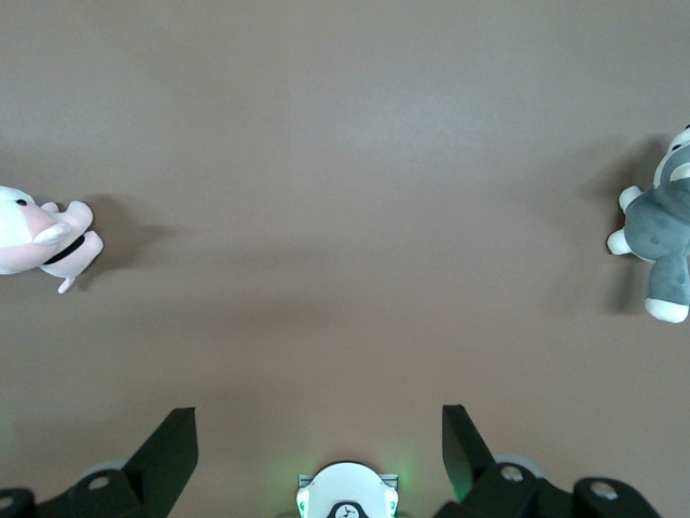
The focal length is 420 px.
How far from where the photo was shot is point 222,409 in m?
0.746

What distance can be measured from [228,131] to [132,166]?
166 millimetres

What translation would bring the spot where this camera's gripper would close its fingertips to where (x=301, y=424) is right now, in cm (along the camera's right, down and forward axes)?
(-7.3, 23.6, 58.8)

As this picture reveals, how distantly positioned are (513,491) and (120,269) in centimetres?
73.1

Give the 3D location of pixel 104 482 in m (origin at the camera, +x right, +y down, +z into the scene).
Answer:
(-0.061, 0.055, 0.103)

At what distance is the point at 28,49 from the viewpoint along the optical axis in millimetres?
626

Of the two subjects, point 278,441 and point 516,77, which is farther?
point 278,441

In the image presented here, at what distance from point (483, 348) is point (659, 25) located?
56.3 cm

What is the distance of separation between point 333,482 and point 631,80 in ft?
2.690

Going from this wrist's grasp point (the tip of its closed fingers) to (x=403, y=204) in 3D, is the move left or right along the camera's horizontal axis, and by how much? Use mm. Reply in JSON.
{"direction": "right", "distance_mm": 101}

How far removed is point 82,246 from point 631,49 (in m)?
0.894

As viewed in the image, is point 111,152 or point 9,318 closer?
point 111,152

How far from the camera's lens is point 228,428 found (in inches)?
29.65

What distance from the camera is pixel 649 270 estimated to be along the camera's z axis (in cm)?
69.6

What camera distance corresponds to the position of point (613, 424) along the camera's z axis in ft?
2.469

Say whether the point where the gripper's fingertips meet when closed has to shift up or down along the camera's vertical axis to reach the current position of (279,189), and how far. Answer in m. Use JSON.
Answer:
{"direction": "up", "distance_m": 0.174}

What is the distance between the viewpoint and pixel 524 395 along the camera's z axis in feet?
2.432

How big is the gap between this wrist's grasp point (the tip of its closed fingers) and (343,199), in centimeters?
53.2

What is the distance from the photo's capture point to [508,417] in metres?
0.749

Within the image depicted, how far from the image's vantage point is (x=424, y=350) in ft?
2.374

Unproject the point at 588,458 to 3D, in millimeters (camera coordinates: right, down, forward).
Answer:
(446, 366, 766)

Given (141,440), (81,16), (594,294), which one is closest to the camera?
(81,16)

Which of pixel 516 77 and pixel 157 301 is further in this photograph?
pixel 157 301

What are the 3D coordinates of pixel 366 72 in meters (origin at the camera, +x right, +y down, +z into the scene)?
(0.028, -0.287, 0.634)

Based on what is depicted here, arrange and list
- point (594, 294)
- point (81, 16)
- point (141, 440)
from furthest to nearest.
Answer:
point (141, 440) > point (594, 294) > point (81, 16)

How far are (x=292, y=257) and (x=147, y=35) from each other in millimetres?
402

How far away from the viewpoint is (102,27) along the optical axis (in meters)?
0.620
